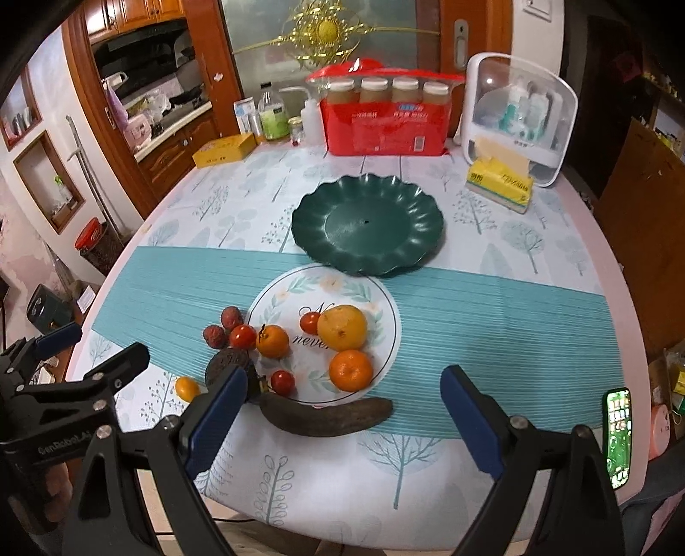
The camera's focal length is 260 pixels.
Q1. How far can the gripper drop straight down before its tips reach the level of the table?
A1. 15.8 centimetres

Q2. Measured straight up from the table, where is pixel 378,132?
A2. 6.7 centimetres

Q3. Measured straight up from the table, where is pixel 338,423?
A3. 2.9 centimetres

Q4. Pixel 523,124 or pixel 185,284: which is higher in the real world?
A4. Pixel 523,124

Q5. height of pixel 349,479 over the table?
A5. 0.0 centimetres

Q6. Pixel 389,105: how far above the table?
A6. 13.3 centimetres

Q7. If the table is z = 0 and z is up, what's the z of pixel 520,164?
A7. 7.0 centimetres

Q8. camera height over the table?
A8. 28.6 centimetres

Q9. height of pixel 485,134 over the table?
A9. 10.0 centimetres

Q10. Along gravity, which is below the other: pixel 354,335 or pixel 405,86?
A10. Pixel 354,335

